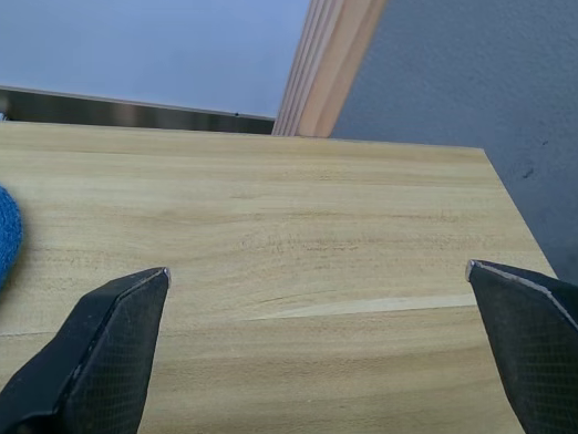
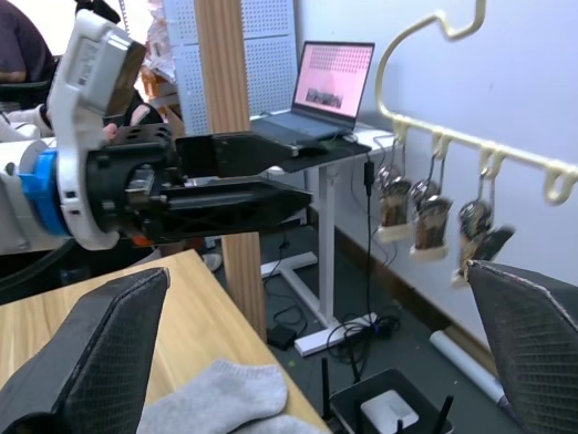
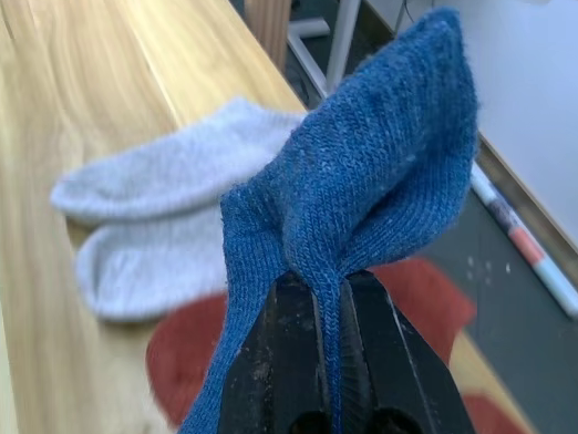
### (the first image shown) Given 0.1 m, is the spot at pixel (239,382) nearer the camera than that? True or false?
False.

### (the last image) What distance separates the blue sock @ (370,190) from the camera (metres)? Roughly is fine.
Close to 0.09 m.

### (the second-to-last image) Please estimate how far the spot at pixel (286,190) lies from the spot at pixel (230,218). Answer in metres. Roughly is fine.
About 0.03 m apart.

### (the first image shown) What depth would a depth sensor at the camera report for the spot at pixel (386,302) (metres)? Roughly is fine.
Close to 0.18 m.

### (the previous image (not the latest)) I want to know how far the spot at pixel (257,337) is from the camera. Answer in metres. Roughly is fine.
Its depth is about 0.48 m.

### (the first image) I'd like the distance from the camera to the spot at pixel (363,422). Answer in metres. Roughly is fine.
I'd say 0.15 m.

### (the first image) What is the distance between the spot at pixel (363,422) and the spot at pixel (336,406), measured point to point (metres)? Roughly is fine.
The distance is about 0.01 m.

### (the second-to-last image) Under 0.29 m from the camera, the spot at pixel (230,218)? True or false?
True.

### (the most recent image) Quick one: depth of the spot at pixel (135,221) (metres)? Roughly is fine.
Maybe 0.28 m.

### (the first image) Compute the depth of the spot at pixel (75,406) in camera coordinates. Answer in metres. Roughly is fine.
Maybe 0.06 m.

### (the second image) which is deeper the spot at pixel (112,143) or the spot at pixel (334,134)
That's the spot at pixel (334,134).

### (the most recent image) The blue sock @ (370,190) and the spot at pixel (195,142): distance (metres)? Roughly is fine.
~0.26 m

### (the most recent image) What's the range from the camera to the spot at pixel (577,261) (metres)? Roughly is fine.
I'd estimate 1.06 m.

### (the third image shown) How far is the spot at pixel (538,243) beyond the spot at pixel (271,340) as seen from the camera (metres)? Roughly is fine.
1.07 m.

